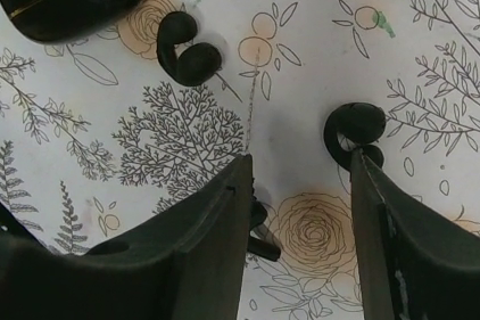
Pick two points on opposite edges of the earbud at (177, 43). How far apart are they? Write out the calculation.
True size ≈ 2.6 cm
Edges: (161, 21), (206, 80)
Size in pixels = √((206 − 161)² + (80 − 21)²) = 74 px
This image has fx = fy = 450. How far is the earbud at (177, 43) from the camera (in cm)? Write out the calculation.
Distance = focal length × true size / size in pixels = 450 × 2.6 / 74 = 15.8 cm
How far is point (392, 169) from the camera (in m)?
0.168
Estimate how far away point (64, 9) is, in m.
0.147
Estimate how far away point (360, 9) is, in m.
0.154
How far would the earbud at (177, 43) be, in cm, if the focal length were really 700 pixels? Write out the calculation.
Distance = focal length × true size / size in pixels = 700 × 2.6 / 74 = 24.6 cm
